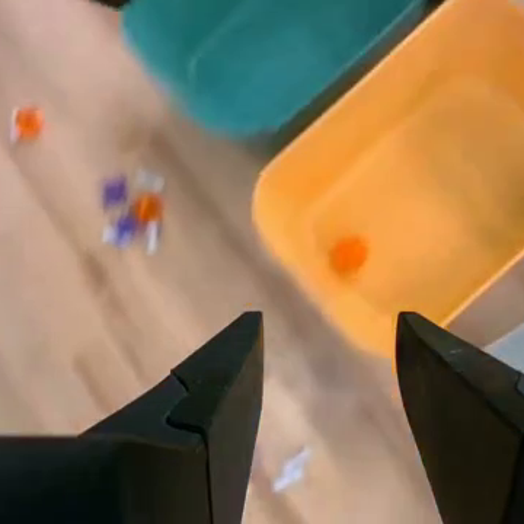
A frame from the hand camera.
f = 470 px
* **Up/down (gripper camera) from the tool axis to the teal bin at (251, 58):** up
* **Up/down (gripper camera) from the tool axis to the orange bin at (491, 125):** up
* **fingertip approach distance the orange bin at (491, 125) (meters):** 0.25
* **lateral correction for the orange bin at (491, 125) (meters; use signs: + is right):** 0.13
* **the teal bin at (251, 58) along-axis distance ahead of gripper (meters):** 0.32
* **sideways move to the teal bin at (251, 58) (meters; positive means right):** -0.05
